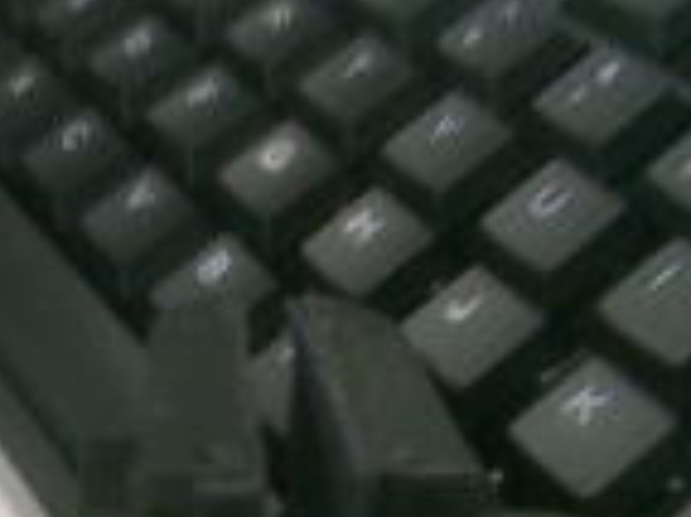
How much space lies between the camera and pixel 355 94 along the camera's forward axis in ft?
0.516

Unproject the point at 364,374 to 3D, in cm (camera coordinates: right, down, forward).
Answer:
(0.1, 1.0, 8.8)

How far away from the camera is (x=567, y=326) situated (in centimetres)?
13.3

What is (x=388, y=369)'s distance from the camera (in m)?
0.090

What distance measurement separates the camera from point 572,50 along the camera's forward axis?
0.521 feet

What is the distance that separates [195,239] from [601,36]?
0.066 metres

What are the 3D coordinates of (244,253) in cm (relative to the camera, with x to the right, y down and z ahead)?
(-1.4, -0.1, 14.3)

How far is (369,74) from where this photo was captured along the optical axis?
15.9cm

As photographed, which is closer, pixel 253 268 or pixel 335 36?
pixel 253 268

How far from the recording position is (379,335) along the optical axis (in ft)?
0.315

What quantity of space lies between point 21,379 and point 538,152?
78mm

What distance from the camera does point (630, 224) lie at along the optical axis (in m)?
0.138

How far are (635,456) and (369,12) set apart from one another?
0.271ft

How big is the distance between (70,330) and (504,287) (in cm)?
5.9

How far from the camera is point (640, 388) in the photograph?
12.8 cm

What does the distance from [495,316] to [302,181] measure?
0.035 meters

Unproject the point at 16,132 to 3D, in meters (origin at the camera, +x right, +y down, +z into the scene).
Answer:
(-0.054, -0.021, 0.167)

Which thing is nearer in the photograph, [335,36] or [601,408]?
[601,408]

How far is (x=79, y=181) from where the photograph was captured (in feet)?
0.515
